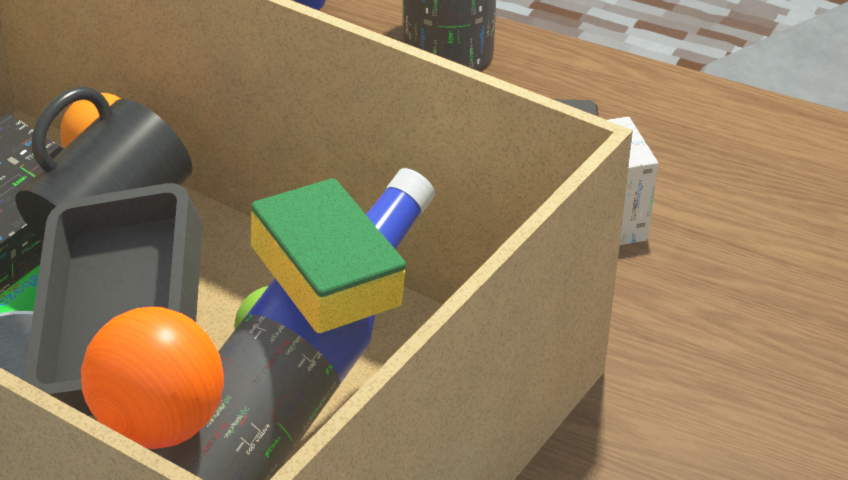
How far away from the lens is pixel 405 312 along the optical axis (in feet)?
4.04

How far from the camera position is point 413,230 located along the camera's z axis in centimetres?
121.1

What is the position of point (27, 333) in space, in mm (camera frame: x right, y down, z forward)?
(-276, 65, 1116)

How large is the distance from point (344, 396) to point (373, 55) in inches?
9.68

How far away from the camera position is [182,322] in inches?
36.60

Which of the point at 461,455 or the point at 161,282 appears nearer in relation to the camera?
the point at 461,455

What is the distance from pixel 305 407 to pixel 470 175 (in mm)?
231

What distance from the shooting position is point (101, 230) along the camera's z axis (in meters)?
1.11

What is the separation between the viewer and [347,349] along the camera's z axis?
1.02m

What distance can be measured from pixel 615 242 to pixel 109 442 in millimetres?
412

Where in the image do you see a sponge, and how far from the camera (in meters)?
(327, 254), 0.988 meters

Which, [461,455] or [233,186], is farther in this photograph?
[233,186]

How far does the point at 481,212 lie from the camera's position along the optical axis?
1.16 meters

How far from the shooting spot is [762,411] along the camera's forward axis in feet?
3.80

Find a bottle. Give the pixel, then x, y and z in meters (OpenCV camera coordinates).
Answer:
[286, 366], at (-0.085, 0.079, 0.997)

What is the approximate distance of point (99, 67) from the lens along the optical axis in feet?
4.35

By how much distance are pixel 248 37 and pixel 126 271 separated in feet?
0.73

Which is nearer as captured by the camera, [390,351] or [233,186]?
[390,351]

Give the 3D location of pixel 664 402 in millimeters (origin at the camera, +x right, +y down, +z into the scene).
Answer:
(174, 118, 1164)
